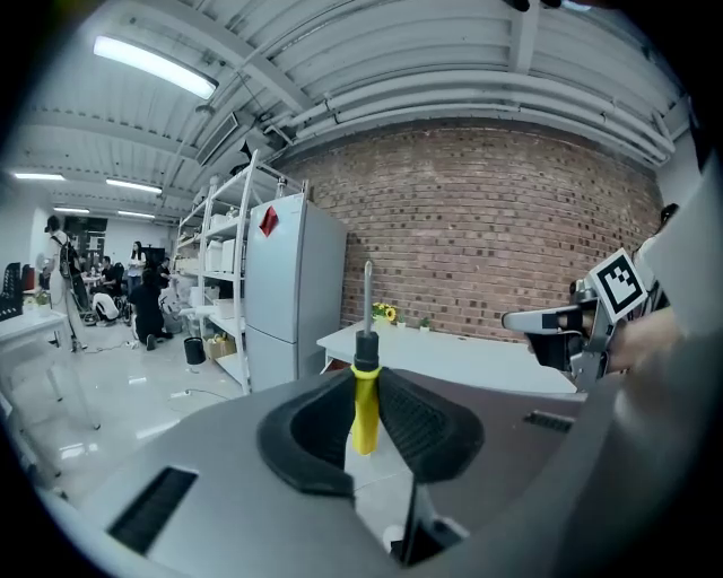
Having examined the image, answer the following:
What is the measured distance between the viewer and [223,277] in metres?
1.135

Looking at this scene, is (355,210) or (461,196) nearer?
(461,196)

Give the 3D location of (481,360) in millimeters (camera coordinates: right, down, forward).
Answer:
(583, 362, 700)

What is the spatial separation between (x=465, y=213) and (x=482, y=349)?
884 millimetres

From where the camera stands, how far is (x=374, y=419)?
0.345 ft

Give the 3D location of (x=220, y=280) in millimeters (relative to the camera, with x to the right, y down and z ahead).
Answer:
(-1897, -90, 1884)

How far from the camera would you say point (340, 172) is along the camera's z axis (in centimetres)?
142.6

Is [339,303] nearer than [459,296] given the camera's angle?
No

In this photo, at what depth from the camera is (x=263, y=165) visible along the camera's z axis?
3.427 ft

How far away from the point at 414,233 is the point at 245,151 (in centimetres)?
193.3

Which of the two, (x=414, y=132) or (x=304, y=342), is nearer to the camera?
(x=304, y=342)

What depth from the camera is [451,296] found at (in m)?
1.081

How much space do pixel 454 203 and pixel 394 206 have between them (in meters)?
0.441

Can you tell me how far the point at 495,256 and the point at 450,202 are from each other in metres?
0.486

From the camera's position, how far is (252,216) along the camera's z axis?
1016 millimetres

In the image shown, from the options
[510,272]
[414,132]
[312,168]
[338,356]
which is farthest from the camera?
[312,168]

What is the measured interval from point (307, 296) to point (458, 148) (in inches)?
60.82

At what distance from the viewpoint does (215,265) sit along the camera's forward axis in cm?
134.5

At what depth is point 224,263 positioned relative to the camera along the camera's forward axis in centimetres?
119.9

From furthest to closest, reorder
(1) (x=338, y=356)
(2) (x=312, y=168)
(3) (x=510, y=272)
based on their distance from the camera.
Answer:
1. (2) (x=312, y=168)
2. (3) (x=510, y=272)
3. (1) (x=338, y=356)

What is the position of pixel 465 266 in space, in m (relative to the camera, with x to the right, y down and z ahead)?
(0.688, -0.136, 1.036)

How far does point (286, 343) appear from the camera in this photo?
901 millimetres

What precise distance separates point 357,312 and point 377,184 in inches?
42.19
